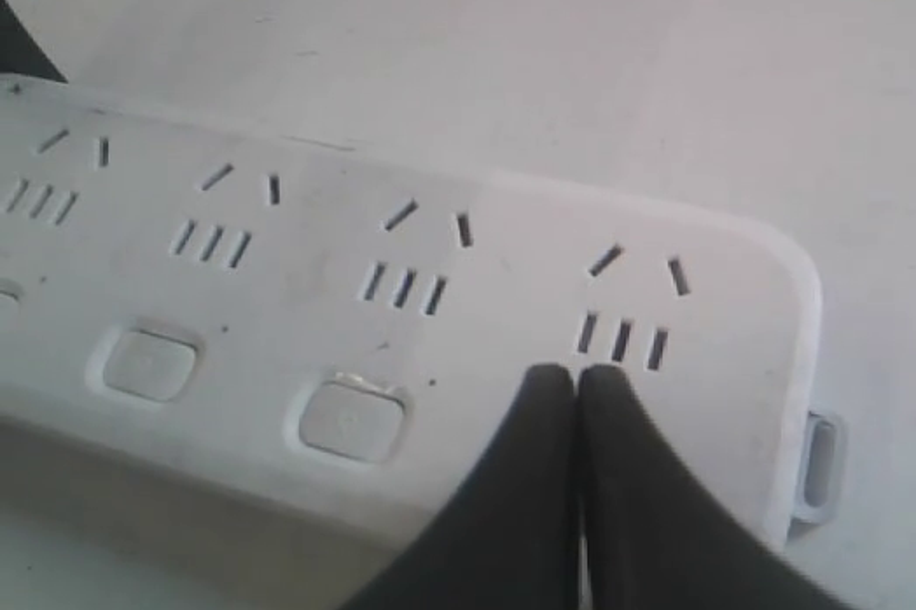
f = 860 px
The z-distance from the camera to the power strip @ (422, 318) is 0.14 metres.
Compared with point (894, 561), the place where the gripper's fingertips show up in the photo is higher.
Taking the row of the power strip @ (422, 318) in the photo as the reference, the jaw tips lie below it.
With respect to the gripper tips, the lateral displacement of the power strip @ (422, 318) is 0.02 metres to the left.
